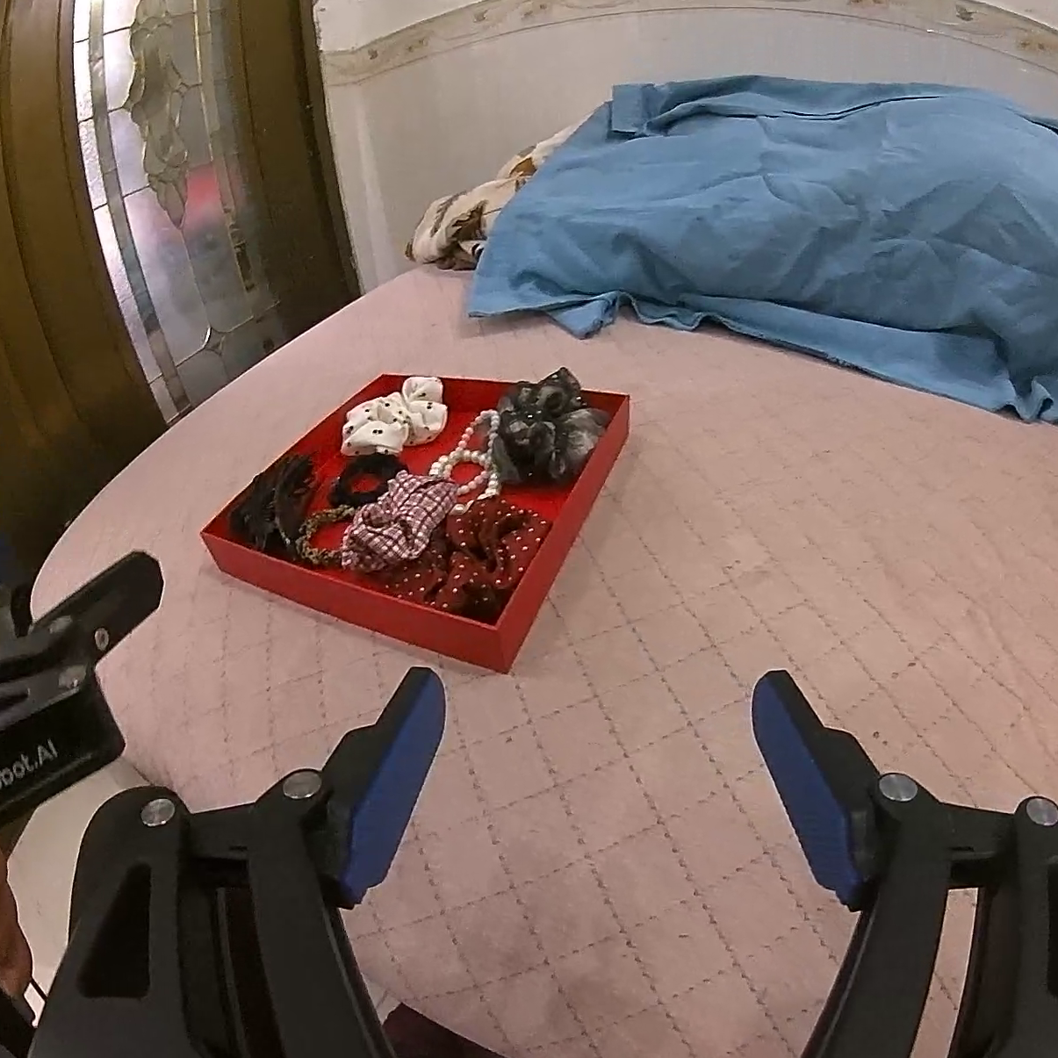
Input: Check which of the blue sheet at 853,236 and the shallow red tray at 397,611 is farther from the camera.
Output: The blue sheet is further away.
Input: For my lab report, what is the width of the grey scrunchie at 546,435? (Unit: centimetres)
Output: About 7.8 centimetres across.
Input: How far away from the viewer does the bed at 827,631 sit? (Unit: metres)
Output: It's about 0.275 metres away.
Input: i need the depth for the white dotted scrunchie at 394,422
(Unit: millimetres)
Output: Roughly 397 millimetres.
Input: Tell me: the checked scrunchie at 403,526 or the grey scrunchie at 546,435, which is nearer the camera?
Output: Going with the checked scrunchie.
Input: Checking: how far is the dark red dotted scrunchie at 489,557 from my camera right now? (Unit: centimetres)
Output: I'd say 28.5 centimetres.
